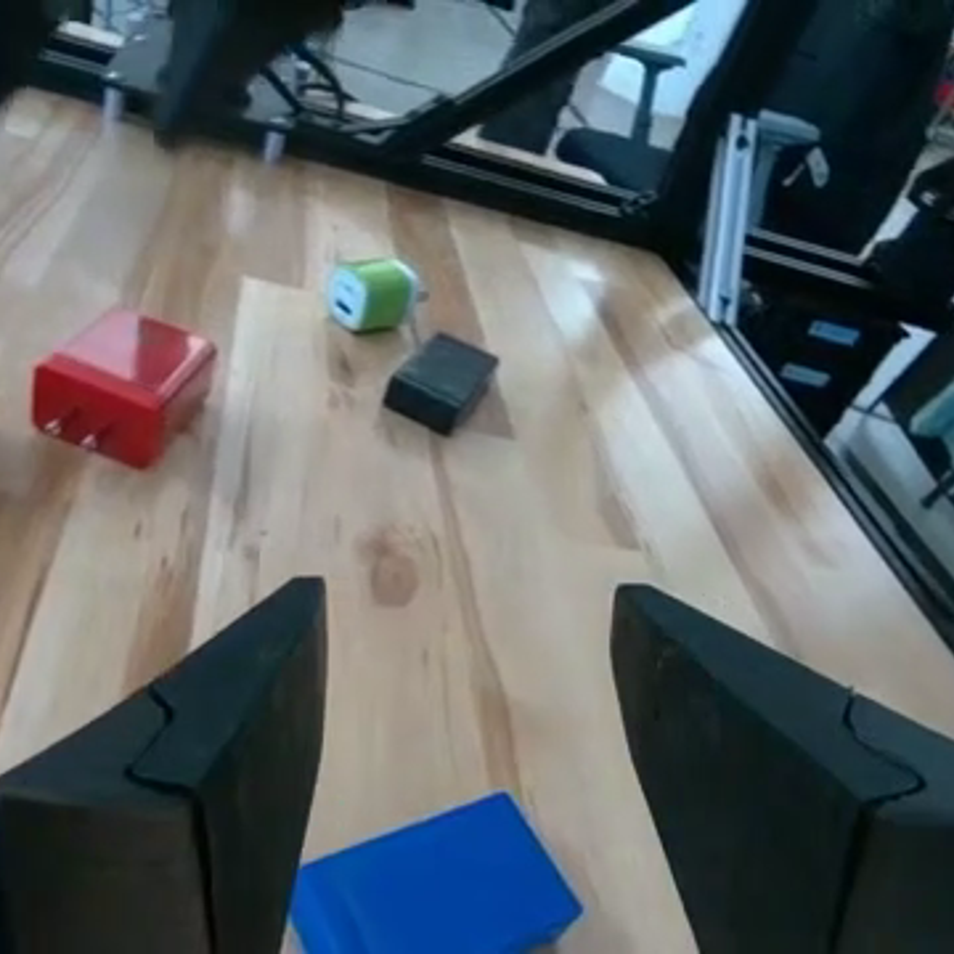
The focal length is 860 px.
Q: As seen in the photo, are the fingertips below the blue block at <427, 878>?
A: No.
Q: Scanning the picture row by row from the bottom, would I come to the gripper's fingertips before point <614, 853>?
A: No.
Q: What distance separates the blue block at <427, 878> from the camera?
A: Roughly 20.1 centimetres.
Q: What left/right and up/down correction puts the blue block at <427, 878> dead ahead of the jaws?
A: Left by 0.2 centimetres and down by 10.0 centimetres.
